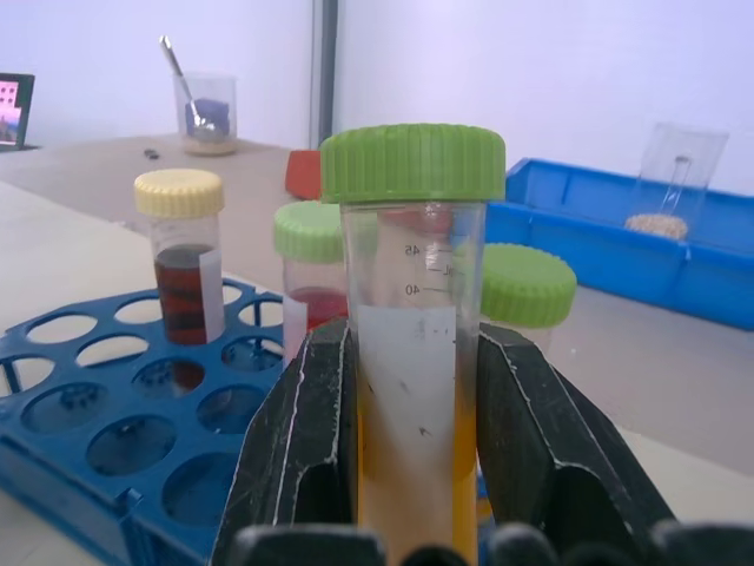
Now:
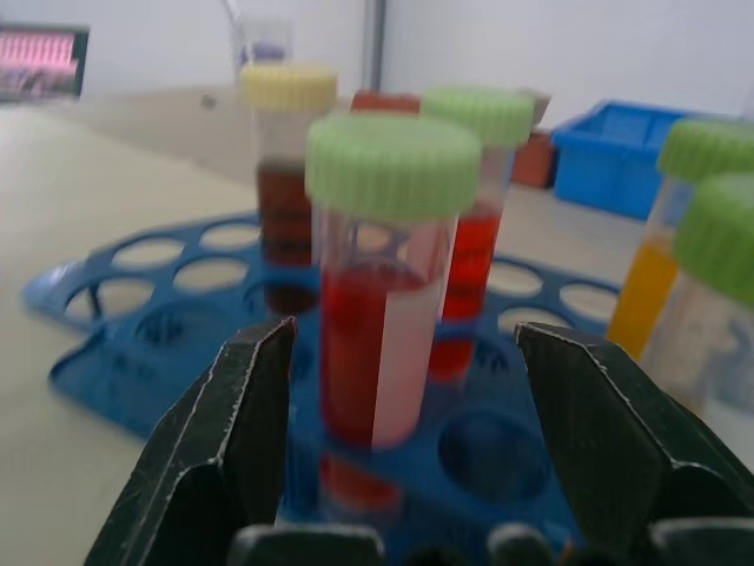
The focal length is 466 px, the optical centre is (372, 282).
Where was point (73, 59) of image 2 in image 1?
[16, 108]
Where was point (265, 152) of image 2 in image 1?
[165, 246]
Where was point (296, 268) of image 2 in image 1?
[194, 345]
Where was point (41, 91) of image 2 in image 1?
out of view
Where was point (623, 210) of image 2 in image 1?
hidden
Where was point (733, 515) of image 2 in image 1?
on the gripper
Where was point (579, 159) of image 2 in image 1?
[486, 220]
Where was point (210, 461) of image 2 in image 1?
on the gripper
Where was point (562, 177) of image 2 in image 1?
hidden
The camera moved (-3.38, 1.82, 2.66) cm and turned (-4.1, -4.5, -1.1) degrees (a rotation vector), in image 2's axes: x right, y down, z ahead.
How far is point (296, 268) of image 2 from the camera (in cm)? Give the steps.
Same point in image 1: (194, 345)
Lens distortion: small
With the camera's turn undone = (194, 345) rotated by (4.1, 4.5, 1.1) degrees = (235, 307)
Disparity in x = 235 - 296 = -61 px
Pixels from centre = 235 - 372 = -137 px
Depth = (focal length * move right - pixels from centre * move ahead) / disparity = (466 * (-3.38) - (-137) * 2.66) / (-61) = (-1575.08 - (-364.42)) / (-61) = -1210.66 / (-61) = 19.8 cm
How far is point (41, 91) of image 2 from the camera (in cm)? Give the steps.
Same point in image 1: out of view, so can't triangulate
Depth by eye ~ 89.9 cm
